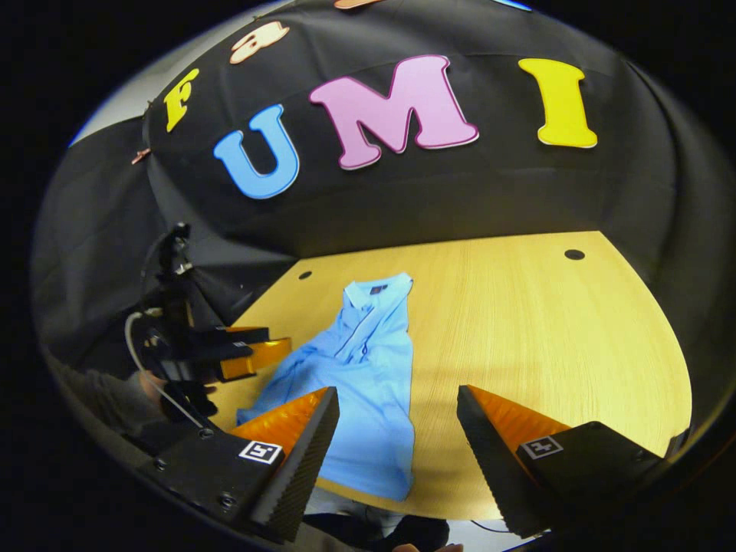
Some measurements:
point column 370, row 288 or point column 496, row 340 farther away = point column 370, row 288
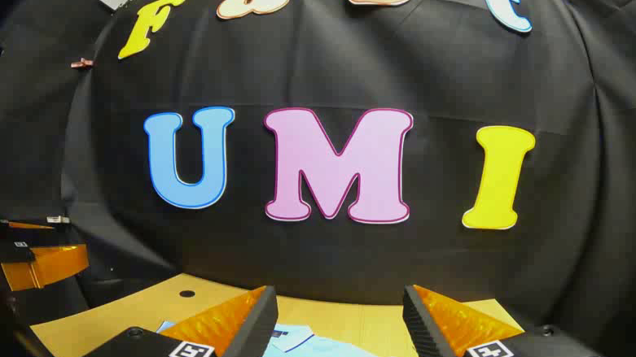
point column 217, row 181 or point column 411, row 120 farther away = point column 217, row 181
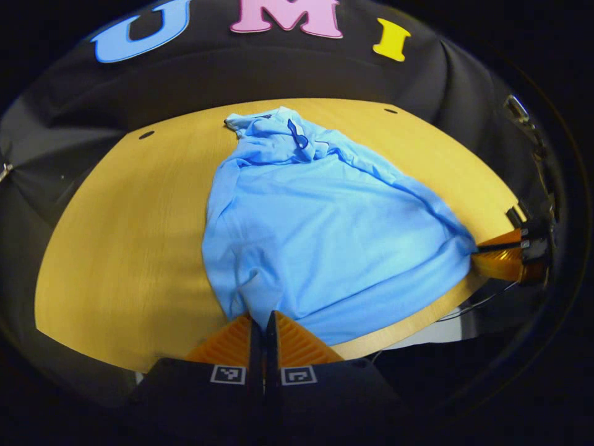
point column 367, row 341 or point column 230, row 90 farther away = point column 230, row 90
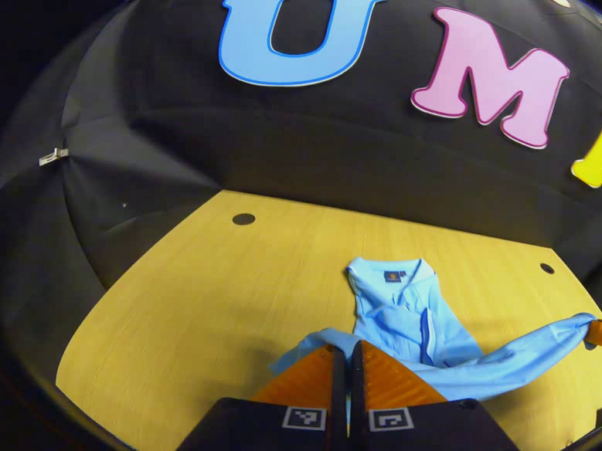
point column 539, row 211 or point column 415, row 391 farther away = point column 539, row 211
